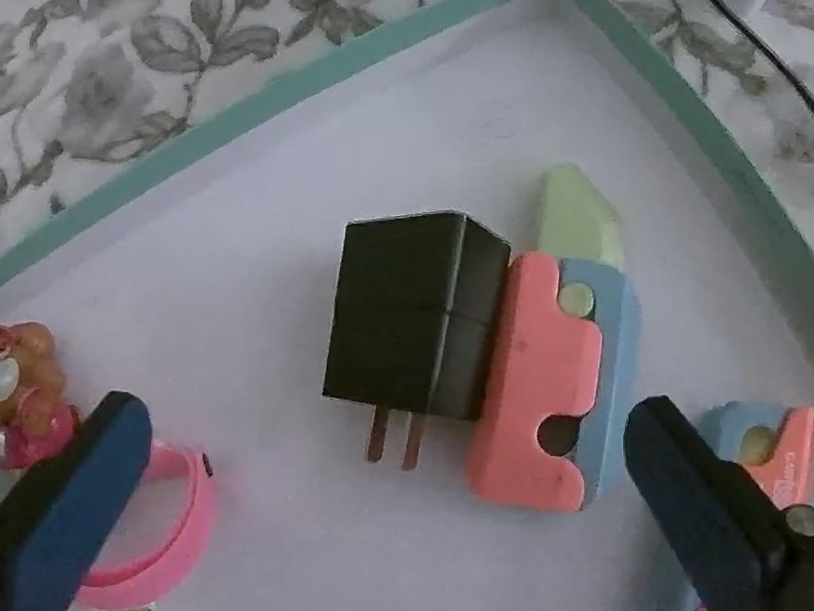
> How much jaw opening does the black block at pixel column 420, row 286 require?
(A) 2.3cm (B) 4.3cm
B
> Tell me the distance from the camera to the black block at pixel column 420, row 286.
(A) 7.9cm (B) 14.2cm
B
